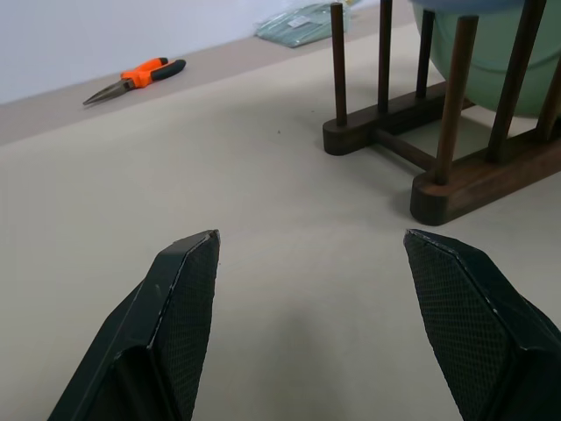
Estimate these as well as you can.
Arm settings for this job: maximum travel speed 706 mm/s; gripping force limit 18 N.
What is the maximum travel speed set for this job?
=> The maximum travel speed is set to 706 mm/s.
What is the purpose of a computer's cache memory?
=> Cache memory stores frequently used data so that the processor can access it more quickly.
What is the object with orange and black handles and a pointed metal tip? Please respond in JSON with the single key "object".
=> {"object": "pliers"}
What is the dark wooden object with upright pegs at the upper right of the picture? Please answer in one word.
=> Rack
how far is it the surface at (493, 379) to the rack near (455, 179)
(in centimeters) Round it.
=> 14 cm
Check whether the distance from the camera to the surface at (438, 266) exceeds 4 cm. Write 1 for yes and 0 for no.
=> 1
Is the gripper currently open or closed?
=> The gripper is open.
